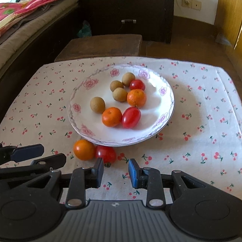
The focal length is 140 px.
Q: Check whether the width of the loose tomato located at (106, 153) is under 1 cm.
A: no
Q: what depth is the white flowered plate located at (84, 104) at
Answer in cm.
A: 25.7 cm
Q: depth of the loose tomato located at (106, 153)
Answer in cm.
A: 19.1 cm
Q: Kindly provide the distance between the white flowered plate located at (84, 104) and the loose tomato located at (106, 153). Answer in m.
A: 0.114 m
